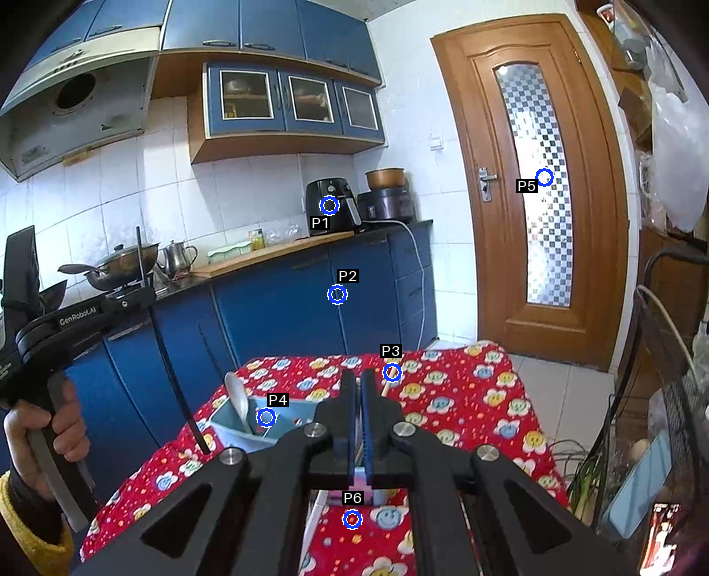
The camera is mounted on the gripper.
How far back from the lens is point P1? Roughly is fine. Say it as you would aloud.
One hundred twenty-five centimetres.
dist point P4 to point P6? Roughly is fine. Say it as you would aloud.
Sixteen centimetres.
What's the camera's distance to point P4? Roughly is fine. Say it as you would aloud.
Thirty-one centimetres.
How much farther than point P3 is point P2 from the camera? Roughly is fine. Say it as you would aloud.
Sixty-two centimetres.
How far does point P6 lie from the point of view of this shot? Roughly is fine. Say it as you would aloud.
Twenty-three centimetres.
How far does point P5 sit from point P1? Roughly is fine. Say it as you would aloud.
One hundred eight centimetres.
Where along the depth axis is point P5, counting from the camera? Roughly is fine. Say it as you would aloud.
Ninety-seven centimetres.
